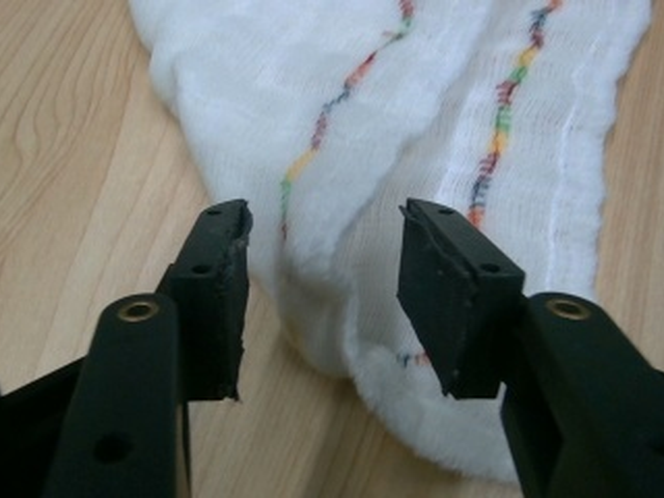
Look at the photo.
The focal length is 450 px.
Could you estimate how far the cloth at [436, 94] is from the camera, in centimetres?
about 14.3cm

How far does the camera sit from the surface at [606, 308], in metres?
about 0.125m

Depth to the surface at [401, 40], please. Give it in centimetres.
about 15.3cm

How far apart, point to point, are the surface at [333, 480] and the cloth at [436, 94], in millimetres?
about 114mm

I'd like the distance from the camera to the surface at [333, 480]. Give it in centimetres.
about 10.9cm

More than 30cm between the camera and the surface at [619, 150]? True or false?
false

